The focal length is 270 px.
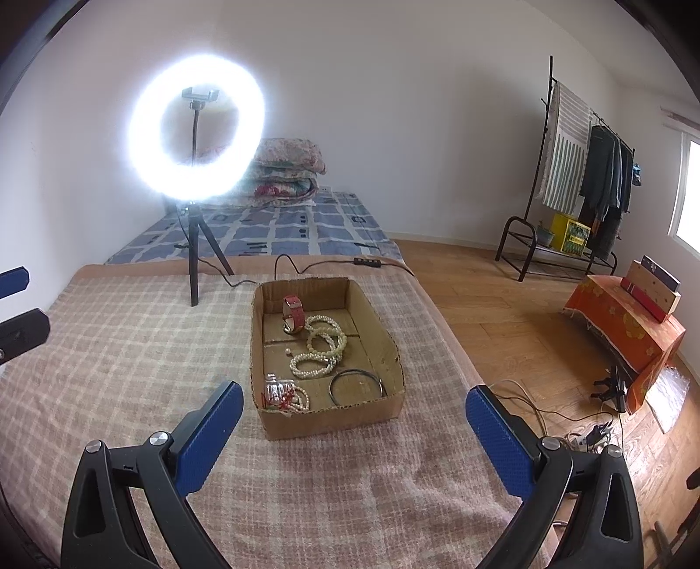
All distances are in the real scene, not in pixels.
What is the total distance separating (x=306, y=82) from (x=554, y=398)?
2.03 m

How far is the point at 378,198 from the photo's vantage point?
66.89 inches

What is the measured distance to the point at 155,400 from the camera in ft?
0.91

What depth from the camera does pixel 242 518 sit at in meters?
0.19

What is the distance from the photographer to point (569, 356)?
953 mm

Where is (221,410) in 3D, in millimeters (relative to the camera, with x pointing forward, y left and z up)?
(88, 49, -40)

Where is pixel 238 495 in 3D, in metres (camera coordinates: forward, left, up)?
(0.209, 0.118, -0.198)

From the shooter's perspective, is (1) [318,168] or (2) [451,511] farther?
(1) [318,168]

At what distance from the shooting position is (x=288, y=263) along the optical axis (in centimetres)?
64.6

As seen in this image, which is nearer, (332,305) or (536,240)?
(332,305)

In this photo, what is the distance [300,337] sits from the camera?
421 mm

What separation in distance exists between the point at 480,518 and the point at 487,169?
81.39 inches

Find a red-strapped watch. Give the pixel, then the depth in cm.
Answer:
(292, 312), 39.2 cm

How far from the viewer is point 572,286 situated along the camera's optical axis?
1.67 meters

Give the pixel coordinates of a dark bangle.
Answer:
(357,386)

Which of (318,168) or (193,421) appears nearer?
(193,421)

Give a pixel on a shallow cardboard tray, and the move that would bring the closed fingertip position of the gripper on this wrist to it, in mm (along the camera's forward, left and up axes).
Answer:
(385, 346), offset (234, -45, -21)

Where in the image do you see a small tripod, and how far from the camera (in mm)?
[195,263], 471 mm

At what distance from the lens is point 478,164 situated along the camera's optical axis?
63.01 inches

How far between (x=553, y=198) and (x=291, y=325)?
6.336ft

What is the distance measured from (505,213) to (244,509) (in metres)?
2.32
